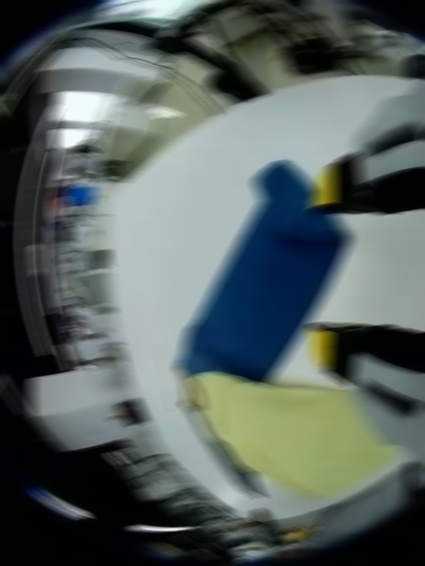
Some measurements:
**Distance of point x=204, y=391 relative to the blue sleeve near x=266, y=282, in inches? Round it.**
10 inches

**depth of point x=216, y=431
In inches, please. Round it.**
12 inches

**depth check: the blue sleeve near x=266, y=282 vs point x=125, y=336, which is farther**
Point x=125, y=336

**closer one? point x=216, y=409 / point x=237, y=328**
Point x=237, y=328

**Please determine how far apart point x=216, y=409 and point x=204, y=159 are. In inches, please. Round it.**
17 inches

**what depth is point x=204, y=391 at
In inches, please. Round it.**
12 inches

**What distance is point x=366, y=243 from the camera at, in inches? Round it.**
5 inches

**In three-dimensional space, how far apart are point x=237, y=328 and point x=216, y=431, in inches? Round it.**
11 inches

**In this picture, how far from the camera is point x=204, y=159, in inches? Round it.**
10 inches

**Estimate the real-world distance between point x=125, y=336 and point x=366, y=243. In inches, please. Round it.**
36 inches

